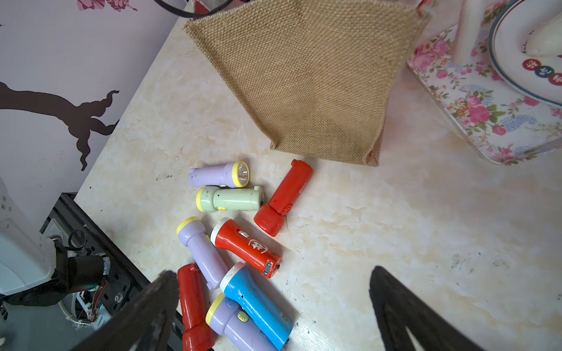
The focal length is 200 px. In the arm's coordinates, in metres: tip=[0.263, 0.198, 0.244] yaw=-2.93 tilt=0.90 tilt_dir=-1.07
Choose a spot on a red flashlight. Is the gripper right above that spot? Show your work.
Red flashlight: pixel (270, 216)
Spot straight below the gripper: (325, 263)
Gap right in the image ≈ -0.076 m
Gap up in the image ≈ 0.062 m
Image right, in the arm's axes = (cos(yaw), sin(yaw)) = (cos(-2.93), sin(-2.93)) = (-0.978, -0.210)
Image up, in the arm's axes = (-sin(yaw), cos(yaw)) = (0.210, -0.978)
Move = gap right * image right + gap up * image up = -0.076 * (-0.978, -0.210) + 0.062 * (0.210, -0.978) = (0.087, -0.045) m
Target = tip + move = (0.263, 0.198) + (0.087, -0.045) = (0.350, 0.153) m
Distance to move = sqrt(0.087^2 + (-0.045)^2) = 0.098 m
Lined up (within 0.02 m)? 0.098 >= 0.02, so no
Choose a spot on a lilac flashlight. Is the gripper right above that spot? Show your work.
Lilac flashlight: pixel (231, 174)
Spot straight below the gripper: (325, 263)
Gap right in the image ≈ -0.148 m
Gap up in the image ≈ 0.132 m
Image right, in the arm's axes = (cos(yaw), sin(yaw)) = (cos(-2.93), sin(-2.93)) = (-0.978, -0.210)
Image up, in the arm's axes = (-sin(yaw), cos(yaw)) = (0.210, -0.978)
Move = gap right * image right + gap up * image up = -0.148 * (-0.978, -0.210) + 0.132 * (0.210, -0.978) = (0.172, -0.098) m
Target = tip + move = (0.263, 0.198) + (0.172, -0.098) = (0.435, 0.100) m
Distance to move = sqrt(0.172^2 + (-0.098)^2) = 0.198 m
Lined up (within 0.02 m)? 0.198 >= 0.02, so no
